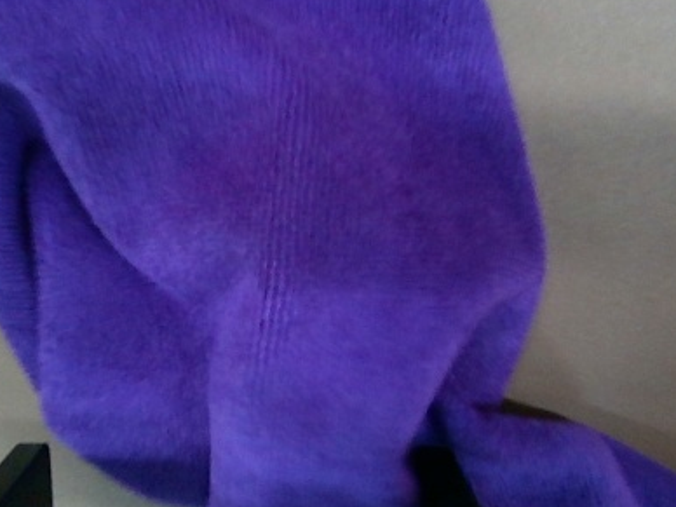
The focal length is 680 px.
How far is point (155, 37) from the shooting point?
4.21 inches

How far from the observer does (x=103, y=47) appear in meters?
0.108

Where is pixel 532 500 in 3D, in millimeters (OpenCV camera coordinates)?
(40, 51, 145)

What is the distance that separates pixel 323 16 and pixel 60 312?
0.250 feet

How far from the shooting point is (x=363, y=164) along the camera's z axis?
0.114m

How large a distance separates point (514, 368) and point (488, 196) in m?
0.047

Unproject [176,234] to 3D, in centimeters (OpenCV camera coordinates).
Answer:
(-2.7, -0.3, 10.9)

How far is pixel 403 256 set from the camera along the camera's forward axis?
0.390 feet

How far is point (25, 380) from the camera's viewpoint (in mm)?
151

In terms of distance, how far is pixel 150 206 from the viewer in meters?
0.109

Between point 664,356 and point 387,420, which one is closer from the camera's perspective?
point 387,420

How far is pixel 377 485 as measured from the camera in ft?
0.422

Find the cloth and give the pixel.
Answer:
(265, 237)

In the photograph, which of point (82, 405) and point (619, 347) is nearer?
point (82, 405)

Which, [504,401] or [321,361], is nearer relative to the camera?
[321,361]

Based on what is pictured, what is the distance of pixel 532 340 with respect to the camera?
154 mm

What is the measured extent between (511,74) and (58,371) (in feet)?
0.354
